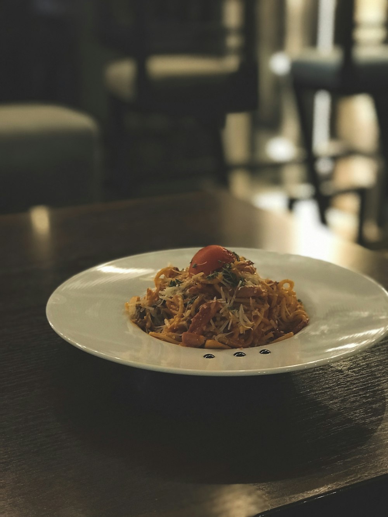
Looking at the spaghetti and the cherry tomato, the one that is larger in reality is the spaghetti.
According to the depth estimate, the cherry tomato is 0.835 m from the camera.
